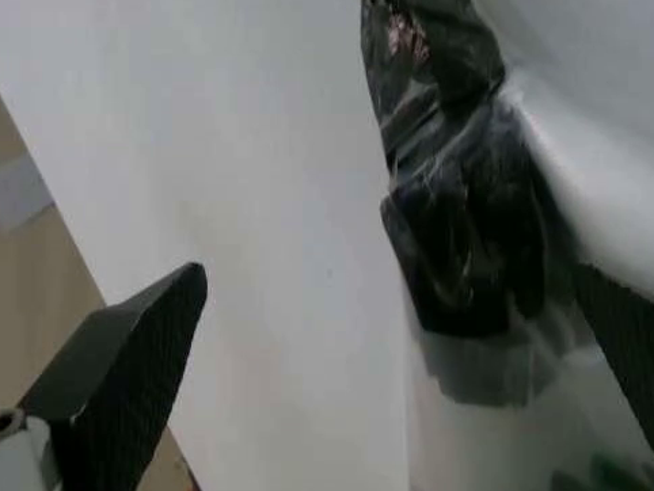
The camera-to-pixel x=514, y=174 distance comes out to thirteen centimetres.
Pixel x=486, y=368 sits sixteen centimetres from the camera.
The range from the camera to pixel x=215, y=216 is thirty-seven centimetres.
